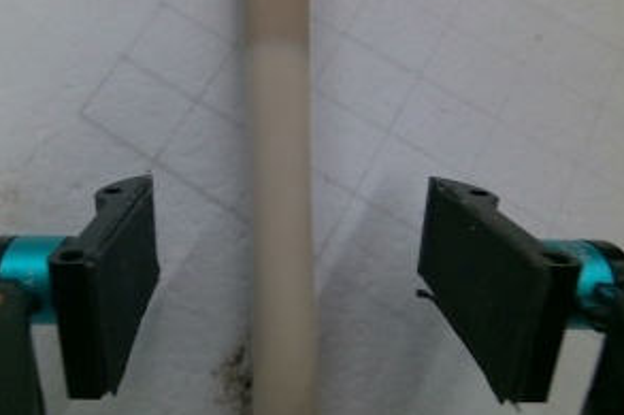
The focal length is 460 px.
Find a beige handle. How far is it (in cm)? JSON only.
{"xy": [286, 384], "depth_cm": 8.6}
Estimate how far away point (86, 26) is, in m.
0.128
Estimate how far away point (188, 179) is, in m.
0.118
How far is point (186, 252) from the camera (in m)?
0.113
